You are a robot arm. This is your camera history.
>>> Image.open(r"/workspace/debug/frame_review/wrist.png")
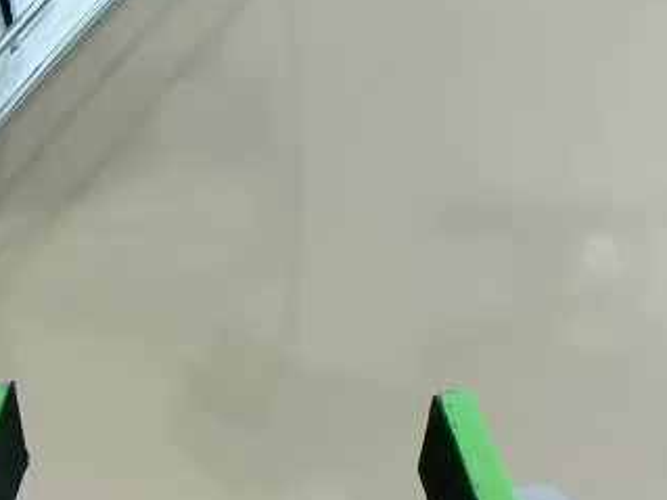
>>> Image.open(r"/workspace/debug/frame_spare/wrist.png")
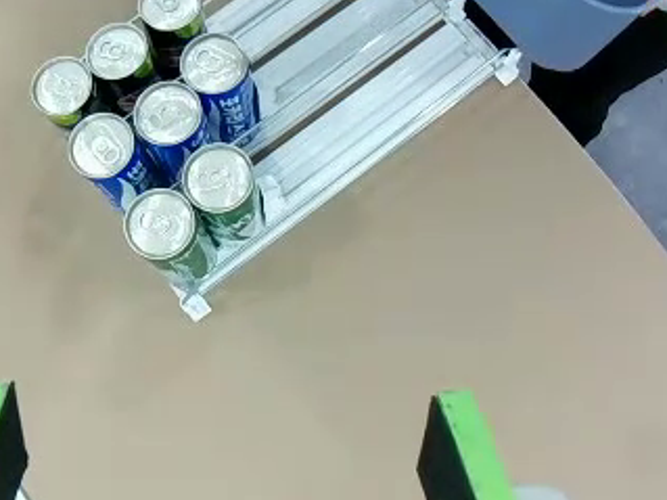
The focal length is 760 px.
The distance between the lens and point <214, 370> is 0.65 m.
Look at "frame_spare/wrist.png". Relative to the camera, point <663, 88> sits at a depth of 1.68 m.
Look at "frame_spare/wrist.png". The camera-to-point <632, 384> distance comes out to 0.65 m.
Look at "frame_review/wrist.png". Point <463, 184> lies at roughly 0.30 m from the camera.
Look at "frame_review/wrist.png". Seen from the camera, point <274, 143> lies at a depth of 0.28 m.
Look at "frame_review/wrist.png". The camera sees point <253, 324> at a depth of 0.27 m.
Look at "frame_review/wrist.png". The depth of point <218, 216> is 0.27 m.
